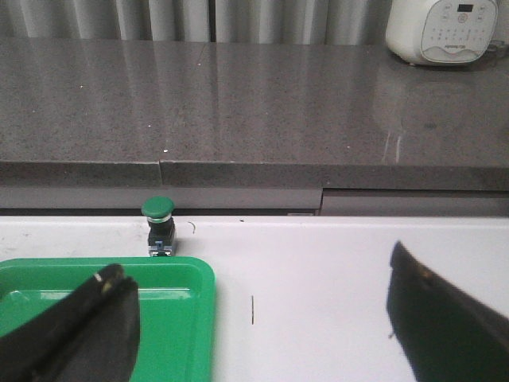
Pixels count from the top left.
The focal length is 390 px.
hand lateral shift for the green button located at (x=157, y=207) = left 0.118 m
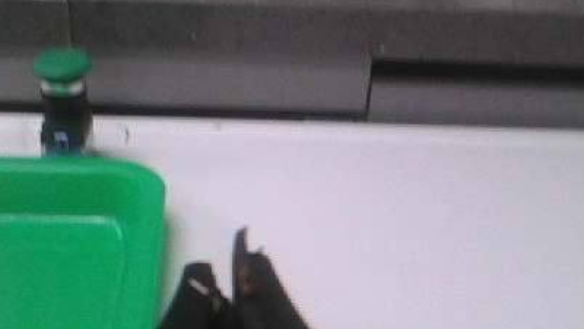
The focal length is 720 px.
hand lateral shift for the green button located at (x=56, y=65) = left 0.107 m
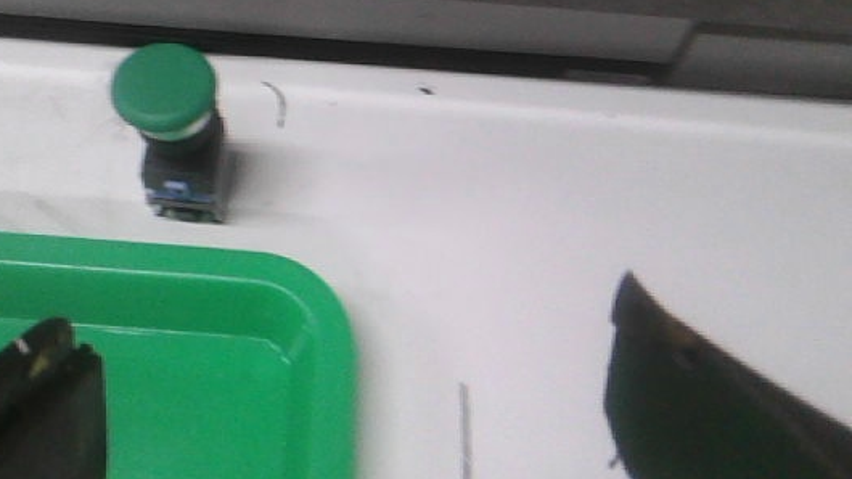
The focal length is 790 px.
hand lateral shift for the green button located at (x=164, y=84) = left 0.063 m
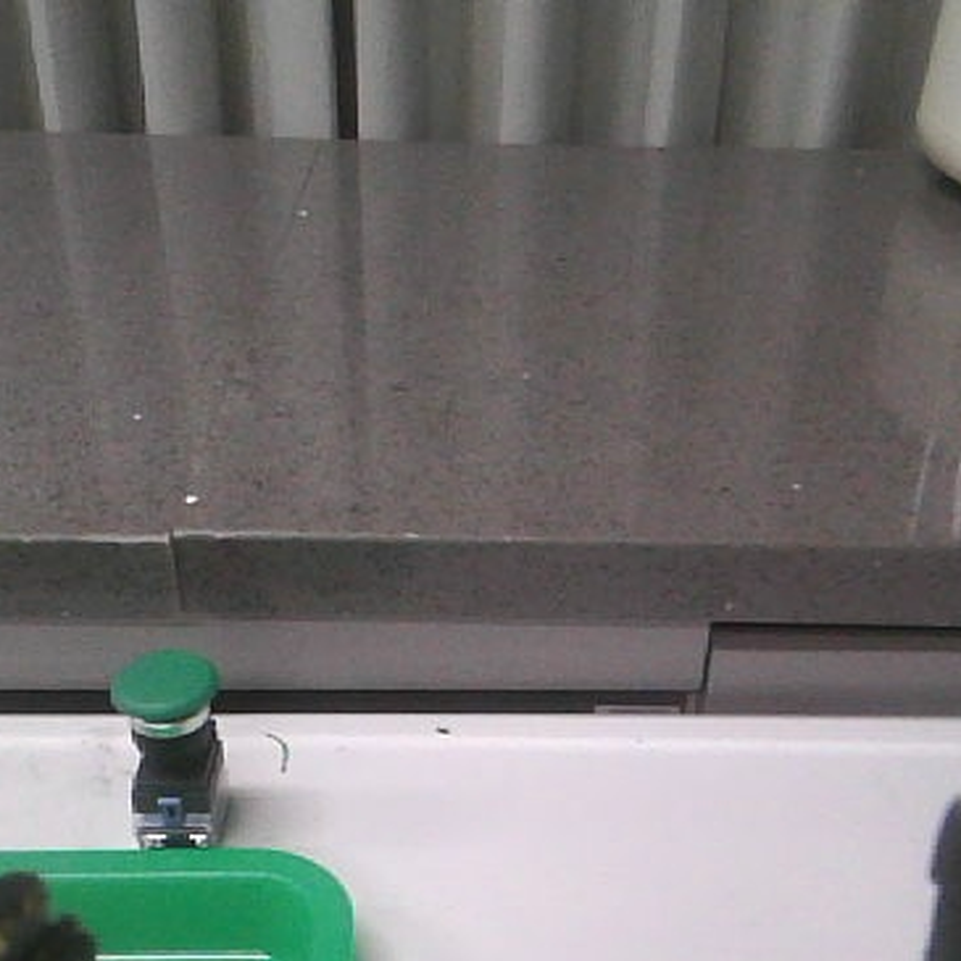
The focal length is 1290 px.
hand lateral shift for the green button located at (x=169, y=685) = left 0.116 m
